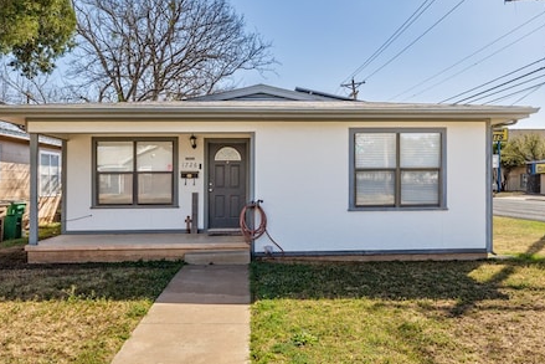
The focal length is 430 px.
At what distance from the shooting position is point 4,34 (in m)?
7.17

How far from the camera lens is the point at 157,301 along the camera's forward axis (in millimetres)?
5182

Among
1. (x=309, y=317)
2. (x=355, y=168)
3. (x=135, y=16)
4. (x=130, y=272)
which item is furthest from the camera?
(x=135, y=16)

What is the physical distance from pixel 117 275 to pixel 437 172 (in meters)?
5.94

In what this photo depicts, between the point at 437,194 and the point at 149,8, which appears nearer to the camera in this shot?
the point at 437,194

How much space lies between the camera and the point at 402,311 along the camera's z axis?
16.5ft

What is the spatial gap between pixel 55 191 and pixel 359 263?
11274 mm

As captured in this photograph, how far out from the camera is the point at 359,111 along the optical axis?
7732 mm

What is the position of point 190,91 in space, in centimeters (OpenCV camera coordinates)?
(-400, -439, 2059)

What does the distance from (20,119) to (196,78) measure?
13477mm

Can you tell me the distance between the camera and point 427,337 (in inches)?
165

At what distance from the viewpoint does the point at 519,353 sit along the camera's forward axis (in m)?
3.95

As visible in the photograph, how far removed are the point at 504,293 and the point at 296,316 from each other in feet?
9.74

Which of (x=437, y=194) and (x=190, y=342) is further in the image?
(x=437, y=194)

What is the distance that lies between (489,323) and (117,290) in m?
4.34

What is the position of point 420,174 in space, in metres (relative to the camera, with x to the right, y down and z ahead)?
(2.68, -0.14, 8.30)

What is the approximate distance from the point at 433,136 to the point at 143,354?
21.6 feet

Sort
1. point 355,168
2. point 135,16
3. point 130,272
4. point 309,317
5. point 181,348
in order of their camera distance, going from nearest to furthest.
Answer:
point 181,348 → point 309,317 → point 130,272 → point 355,168 → point 135,16

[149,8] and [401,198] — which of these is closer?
[401,198]

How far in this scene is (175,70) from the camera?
2041cm

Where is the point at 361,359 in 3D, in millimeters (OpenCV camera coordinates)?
(711, 1442, 3620)

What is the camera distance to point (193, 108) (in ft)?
24.2

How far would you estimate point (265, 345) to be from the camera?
3.86 metres
